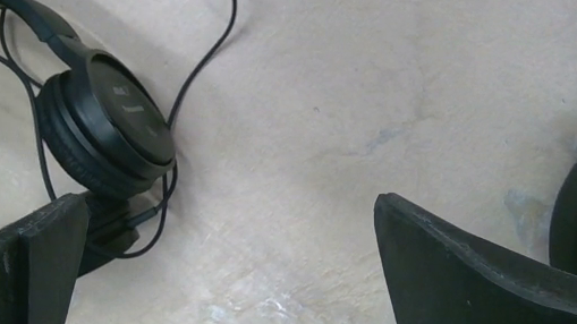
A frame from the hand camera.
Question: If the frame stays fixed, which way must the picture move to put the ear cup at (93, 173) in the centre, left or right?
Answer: right

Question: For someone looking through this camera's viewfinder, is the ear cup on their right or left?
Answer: left

